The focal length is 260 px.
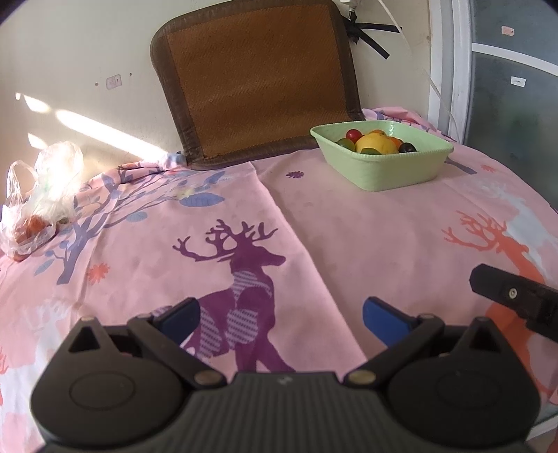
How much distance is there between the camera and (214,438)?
0.038 m

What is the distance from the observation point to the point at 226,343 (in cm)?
17.0

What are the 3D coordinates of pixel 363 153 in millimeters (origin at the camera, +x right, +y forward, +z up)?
(93, 285, 101)

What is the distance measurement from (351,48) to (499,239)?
48.9 centimetres

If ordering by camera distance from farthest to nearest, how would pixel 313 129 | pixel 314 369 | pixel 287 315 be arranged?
1. pixel 313 129
2. pixel 287 315
3. pixel 314 369

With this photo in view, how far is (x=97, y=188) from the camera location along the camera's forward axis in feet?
1.401

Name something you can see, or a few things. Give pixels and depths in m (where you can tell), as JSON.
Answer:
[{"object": "woven brown mat", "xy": [258, 73], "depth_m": 0.429}, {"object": "red grape-sized fruit", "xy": [354, 133], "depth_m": 0.332}, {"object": "clear plastic bag", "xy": [38, 195]}, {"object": "table", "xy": [366, 237], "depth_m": 0.242}, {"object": "large yellow fruit", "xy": [375, 144], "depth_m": 0.296}, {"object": "green bowl", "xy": [384, 164], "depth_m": 0.269}]

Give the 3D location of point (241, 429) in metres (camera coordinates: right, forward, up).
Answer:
(-0.009, 0.041, -0.038)

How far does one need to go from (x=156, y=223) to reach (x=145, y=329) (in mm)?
255

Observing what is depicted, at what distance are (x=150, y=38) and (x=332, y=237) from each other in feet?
1.619

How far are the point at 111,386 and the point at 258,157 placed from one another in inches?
17.46

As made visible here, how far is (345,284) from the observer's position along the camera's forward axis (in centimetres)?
20.1

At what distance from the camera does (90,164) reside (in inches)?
17.25

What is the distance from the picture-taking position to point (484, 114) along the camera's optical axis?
43.2 cm

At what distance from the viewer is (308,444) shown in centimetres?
3.8

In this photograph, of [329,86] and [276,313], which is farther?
[329,86]

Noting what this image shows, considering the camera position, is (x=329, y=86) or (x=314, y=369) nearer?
(x=314, y=369)

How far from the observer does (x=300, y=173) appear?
0.369 metres
